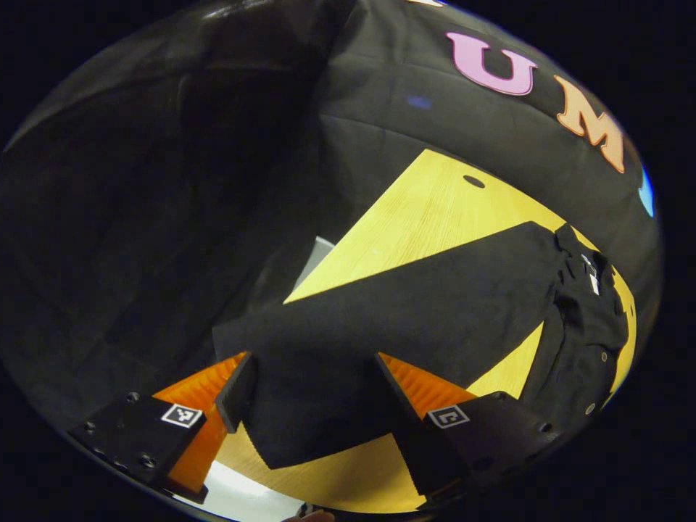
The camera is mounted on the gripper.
sensor-to-spot at pixel (192, 286) distance (inches): 15.0
the table at (425, 218)–the spot at pixel (468, 163) distance (inches): 21.4
depth at the spot at pixel (313, 139) (inches): 27.8
front-most of the spot at pixel (446, 258), the table at (425, 218): spot at pixel (446, 258)
